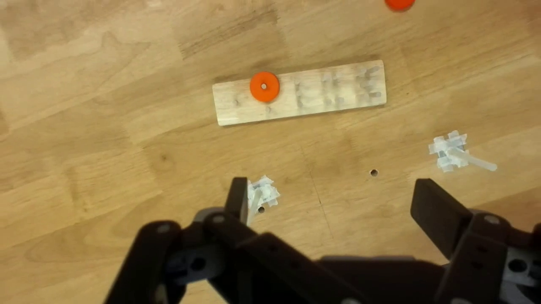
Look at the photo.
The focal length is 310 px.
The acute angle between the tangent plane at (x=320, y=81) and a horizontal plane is 4 deg.
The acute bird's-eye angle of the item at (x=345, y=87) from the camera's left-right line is 8 deg.
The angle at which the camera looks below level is 82 deg.
